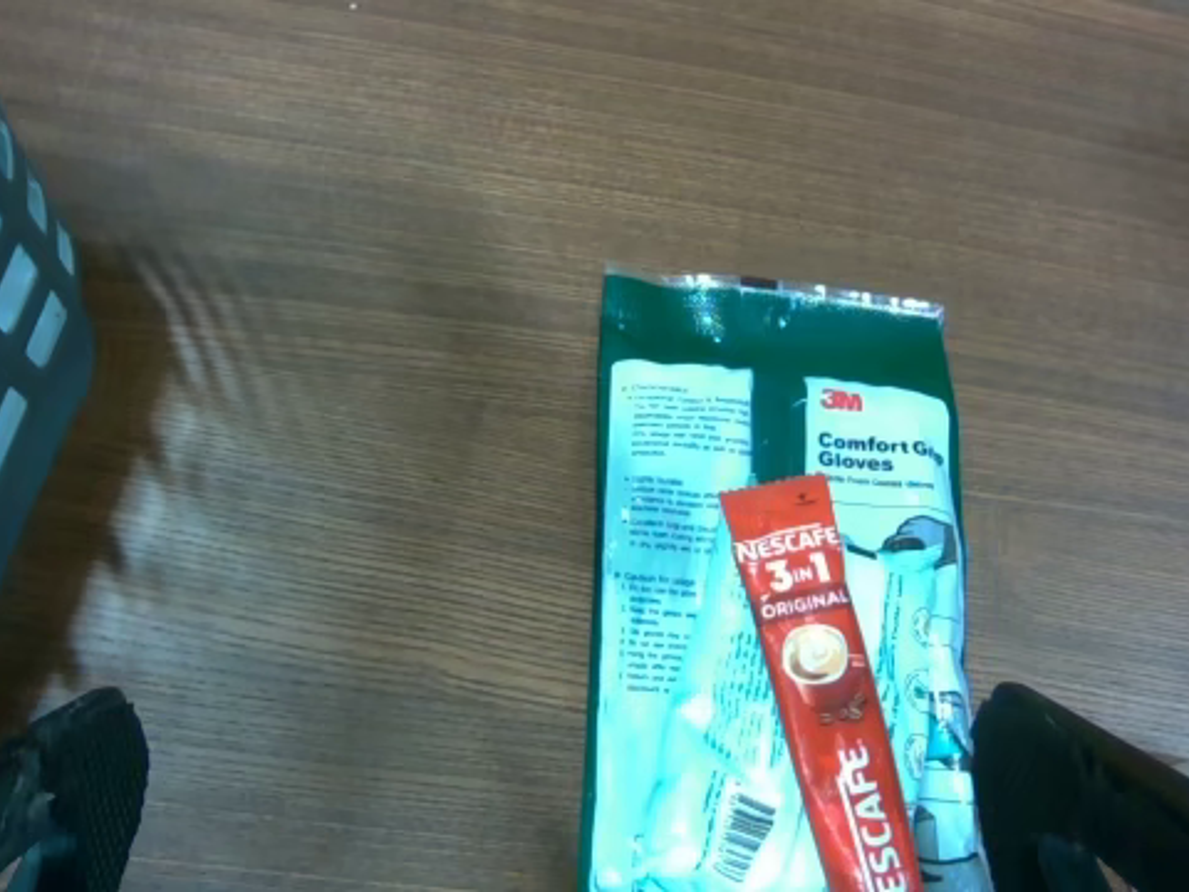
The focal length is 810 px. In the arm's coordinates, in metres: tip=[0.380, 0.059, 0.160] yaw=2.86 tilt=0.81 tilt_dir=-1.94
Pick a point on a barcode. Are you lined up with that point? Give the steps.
Barcode: pixel (751, 816)
Going straight down, the gripper lands at: (509, 738)
Error right in the image ≈ 0.067 m
Error up in the image ≈ -0.019 m
Image right, in the arm's axes = (cos(yaw), sin(yaw)) = (cos(2.86), sin(2.86)) = (-0.961, 0.278)
Image up, in the arm's axes = (-sin(yaw), cos(yaw)) = (-0.278, -0.961)
Move = error right × image right + error up × image up = 0.067 × (-0.961, 0.278) + (-0.019) × (-0.278, -0.961) = (-0.059, 0.037) m
Target = tip + move = (0.380, 0.059) + (-0.059, 0.037) = (0.321, 0.096) m
Length of the move = √((-0.059)² + 0.037²) = 0.070 m
Lined up (within 0.02 m)? 0.070 ≥ 0.02, so no
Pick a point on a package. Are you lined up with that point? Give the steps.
Package: pixel (774, 382)
Going straight down, the gripper lands at: (509, 738)
Error right in the image ≈ 0.091 m
Error up in the image ≈ 0.123 m
Image right, in the arm's axes = (cos(yaw), sin(yaw)) = (cos(2.86), sin(2.86)) = (-0.961, 0.278)
Image up, in the arm's axes = (-sin(yaw), cos(yaw)) = (-0.278, -0.961)
Move = error right × image right + error up × image up = 0.091 × (-0.961, 0.278) + 0.123 × (-0.278, -0.961) = (-0.122, -0.093) m
Target = tip + move = (0.380, 0.059) + (-0.122, -0.093) = (0.258, -0.034) m
Length of the move = √((-0.122)² + (-0.093)²) = 0.153 m
Lined up (within 0.02 m)? 0.153 ≥ 0.02, so no
